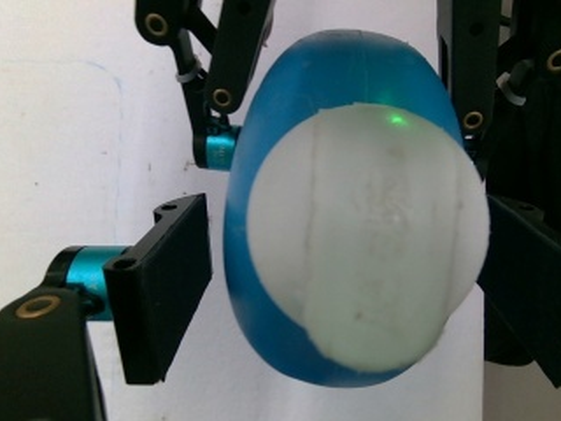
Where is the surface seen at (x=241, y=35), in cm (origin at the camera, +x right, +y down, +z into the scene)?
(-1.0, -4.5, 9.9)

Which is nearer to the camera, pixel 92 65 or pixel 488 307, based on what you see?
pixel 92 65

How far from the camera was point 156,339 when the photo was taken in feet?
0.25

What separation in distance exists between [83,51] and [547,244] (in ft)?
1.19

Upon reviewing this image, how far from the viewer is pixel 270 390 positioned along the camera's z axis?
1.010 ft

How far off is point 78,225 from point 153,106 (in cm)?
11.5

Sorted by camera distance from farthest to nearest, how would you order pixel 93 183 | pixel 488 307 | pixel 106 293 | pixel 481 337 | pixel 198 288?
1. pixel 488 307
2. pixel 93 183
3. pixel 481 337
4. pixel 198 288
5. pixel 106 293

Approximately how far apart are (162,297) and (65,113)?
0.31m

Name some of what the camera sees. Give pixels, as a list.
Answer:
- cap (365, 232)

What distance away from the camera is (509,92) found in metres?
0.11

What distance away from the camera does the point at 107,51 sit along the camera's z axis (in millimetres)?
327

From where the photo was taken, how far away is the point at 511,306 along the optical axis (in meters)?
0.08

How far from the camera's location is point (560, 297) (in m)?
0.07

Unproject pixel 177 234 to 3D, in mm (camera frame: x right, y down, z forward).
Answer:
(-23, 5, 88)

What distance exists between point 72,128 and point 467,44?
1.051ft

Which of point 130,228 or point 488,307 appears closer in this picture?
point 130,228

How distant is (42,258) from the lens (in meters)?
0.32

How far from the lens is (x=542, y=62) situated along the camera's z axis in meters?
0.09
